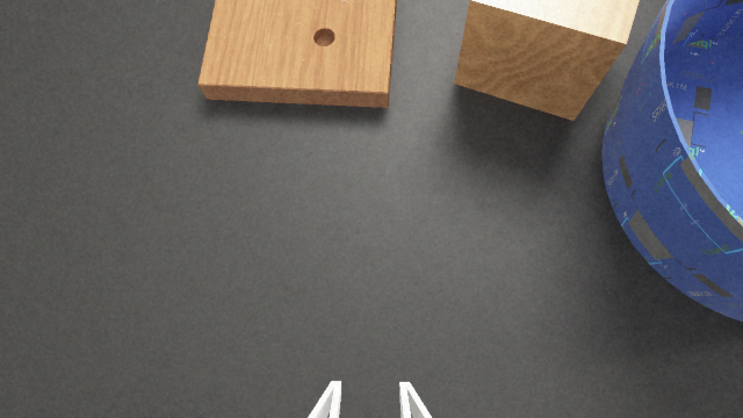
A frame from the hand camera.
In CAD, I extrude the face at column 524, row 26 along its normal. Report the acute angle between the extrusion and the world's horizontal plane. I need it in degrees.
0°
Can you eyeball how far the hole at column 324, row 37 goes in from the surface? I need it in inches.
0.2 inches
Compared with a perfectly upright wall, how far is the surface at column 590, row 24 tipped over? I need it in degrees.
90°
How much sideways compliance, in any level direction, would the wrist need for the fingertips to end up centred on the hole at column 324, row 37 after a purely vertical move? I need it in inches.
5.9 inches
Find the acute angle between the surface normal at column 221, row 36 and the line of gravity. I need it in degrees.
0°
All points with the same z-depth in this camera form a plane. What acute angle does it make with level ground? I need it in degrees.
18°
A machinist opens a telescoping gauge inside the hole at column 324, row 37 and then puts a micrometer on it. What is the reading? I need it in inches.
0.4 inches
